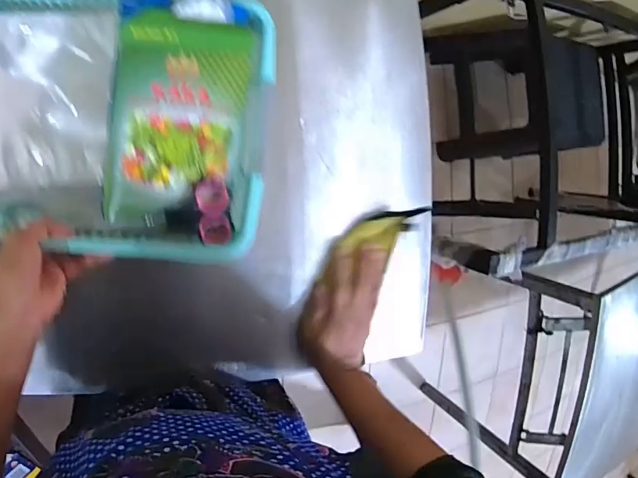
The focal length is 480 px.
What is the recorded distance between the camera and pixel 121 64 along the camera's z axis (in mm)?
356

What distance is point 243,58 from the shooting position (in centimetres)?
38.5

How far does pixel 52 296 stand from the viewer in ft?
1.141

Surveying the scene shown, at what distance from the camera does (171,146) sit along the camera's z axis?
15.28 inches

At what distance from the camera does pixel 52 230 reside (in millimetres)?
356

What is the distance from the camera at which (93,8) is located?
37.4cm

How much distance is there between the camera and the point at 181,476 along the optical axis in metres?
0.221

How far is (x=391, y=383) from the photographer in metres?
1.658

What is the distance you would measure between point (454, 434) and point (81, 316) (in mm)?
1427

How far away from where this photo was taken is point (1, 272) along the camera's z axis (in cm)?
31.6

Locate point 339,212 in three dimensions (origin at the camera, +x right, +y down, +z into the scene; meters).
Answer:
(0.025, -0.031, 0.587)

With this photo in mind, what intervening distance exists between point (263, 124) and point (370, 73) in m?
0.163

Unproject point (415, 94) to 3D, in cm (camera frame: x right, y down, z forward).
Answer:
(13.6, -18.5, 61.3)

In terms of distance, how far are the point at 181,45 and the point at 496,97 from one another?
1.459m

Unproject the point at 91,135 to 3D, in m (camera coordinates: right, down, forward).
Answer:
(-0.210, -0.096, 0.403)
